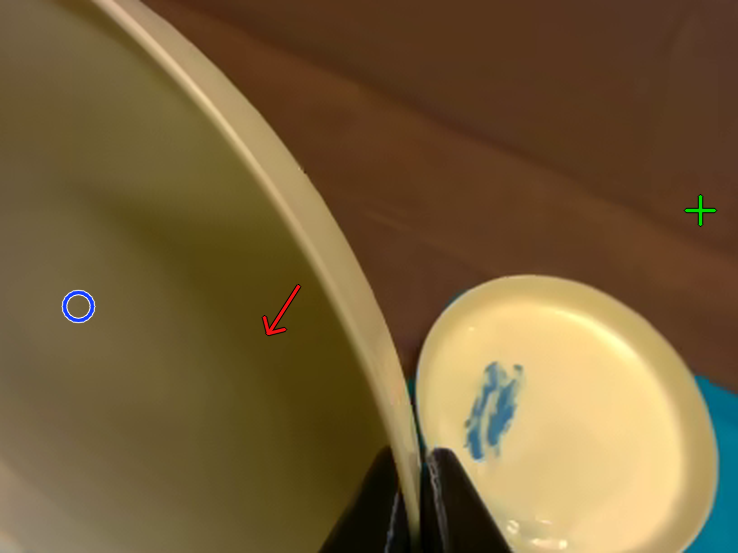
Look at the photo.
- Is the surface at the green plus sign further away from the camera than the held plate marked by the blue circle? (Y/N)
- Y.
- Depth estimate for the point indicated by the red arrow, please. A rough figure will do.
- Looking through the camera, the point indicated by the red arrow is about 4 inches away.
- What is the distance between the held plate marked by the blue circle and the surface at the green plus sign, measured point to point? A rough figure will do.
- The direct distance between the held plate marked by the blue circle and the surface at the green plus sign works out to 21 inches.
